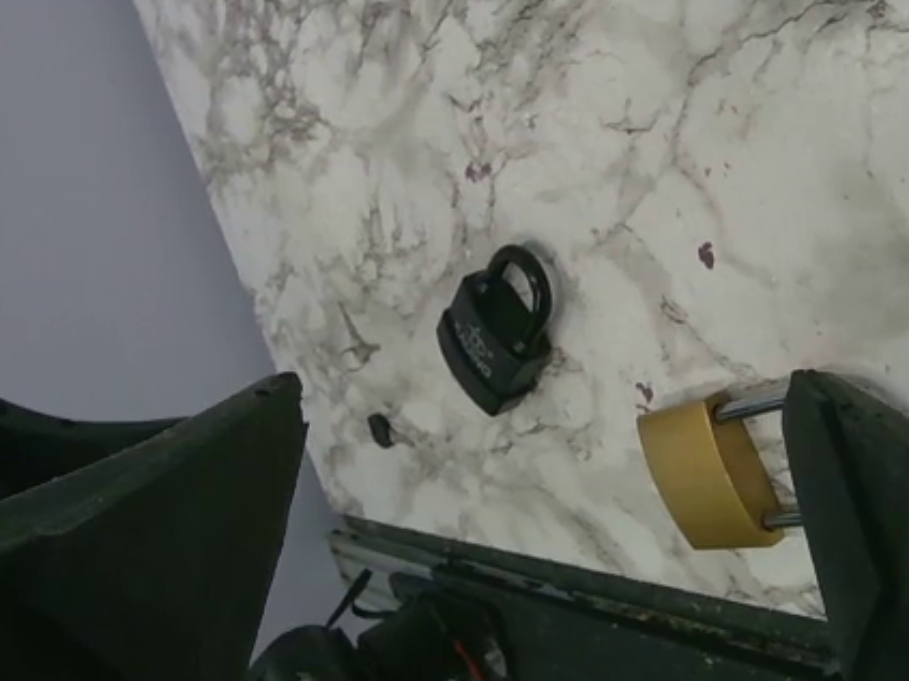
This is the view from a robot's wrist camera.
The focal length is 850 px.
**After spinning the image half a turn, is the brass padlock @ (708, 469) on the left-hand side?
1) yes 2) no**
1

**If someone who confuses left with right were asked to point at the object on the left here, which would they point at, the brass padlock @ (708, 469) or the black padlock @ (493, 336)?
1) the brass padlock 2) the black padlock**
1

